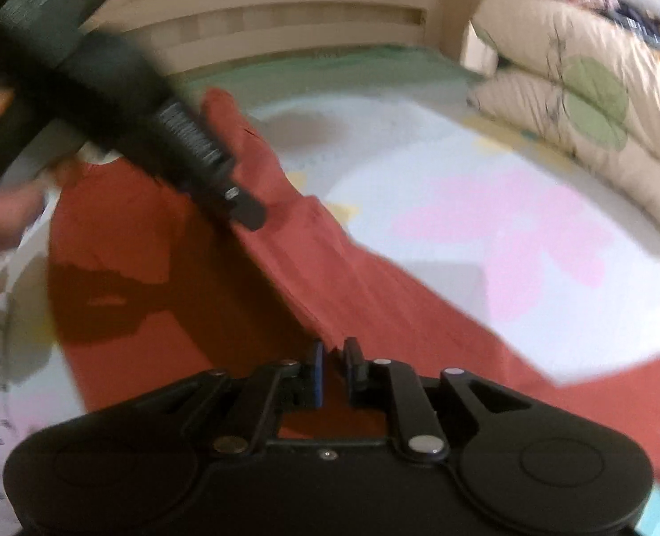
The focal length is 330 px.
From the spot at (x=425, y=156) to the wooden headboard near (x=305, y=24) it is 62.8 cm.
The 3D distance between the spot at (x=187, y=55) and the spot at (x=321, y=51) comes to 37.6 cm.
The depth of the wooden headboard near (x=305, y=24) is 73.0 cm.
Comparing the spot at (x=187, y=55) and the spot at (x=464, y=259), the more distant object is the spot at (x=187, y=55).
